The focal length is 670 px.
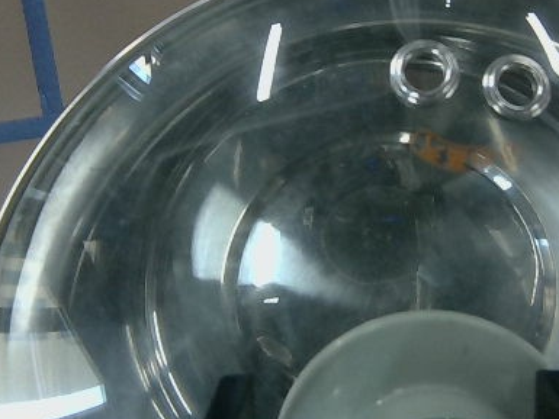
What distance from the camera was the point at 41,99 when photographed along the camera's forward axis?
315 mm

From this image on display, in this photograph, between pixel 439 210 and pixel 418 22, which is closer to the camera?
pixel 418 22

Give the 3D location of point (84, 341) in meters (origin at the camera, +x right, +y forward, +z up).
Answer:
(-0.058, 0.212, -0.039)

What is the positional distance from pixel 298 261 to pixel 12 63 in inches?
6.44

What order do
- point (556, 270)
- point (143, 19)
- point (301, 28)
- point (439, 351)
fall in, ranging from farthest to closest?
point (143, 19)
point (556, 270)
point (301, 28)
point (439, 351)

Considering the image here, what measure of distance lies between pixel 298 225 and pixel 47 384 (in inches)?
3.96

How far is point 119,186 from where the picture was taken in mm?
197

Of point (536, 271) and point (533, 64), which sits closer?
point (533, 64)

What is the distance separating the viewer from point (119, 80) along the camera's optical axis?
6.92 inches

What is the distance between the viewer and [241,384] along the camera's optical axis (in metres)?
0.15

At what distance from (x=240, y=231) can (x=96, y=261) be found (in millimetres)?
63

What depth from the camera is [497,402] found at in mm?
140

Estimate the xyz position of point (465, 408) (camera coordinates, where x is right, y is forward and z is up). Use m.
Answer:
(0.037, 0.134, -0.039)

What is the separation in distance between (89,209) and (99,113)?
2.9cm

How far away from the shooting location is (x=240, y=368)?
268mm

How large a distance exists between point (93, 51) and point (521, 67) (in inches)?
7.77

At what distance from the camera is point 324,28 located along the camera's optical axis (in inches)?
7.25

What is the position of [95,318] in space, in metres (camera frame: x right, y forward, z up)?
(-0.055, 0.213, -0.033)

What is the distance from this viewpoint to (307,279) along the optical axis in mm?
263

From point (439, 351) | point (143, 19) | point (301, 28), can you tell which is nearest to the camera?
point (439, 351)

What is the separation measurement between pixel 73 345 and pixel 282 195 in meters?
0.09

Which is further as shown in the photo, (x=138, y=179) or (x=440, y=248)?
(x=440, y=248)

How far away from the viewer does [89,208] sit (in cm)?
19.2
